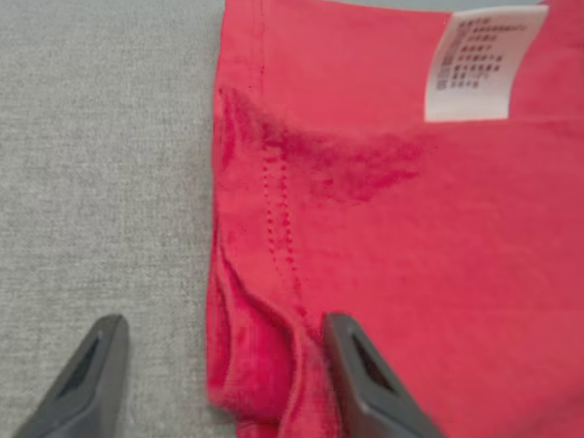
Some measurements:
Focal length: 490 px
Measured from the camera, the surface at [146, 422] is 8.9 centimetres away.
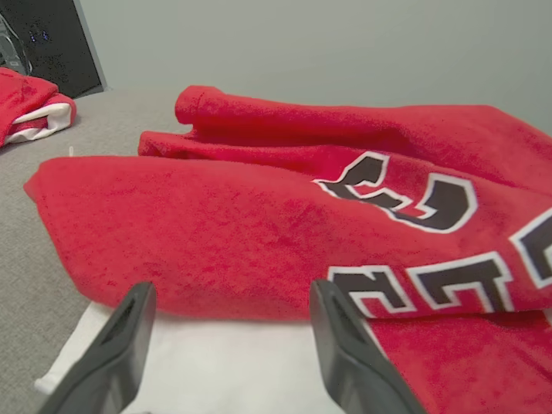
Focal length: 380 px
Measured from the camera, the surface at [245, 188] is 15.7 centimetres away.
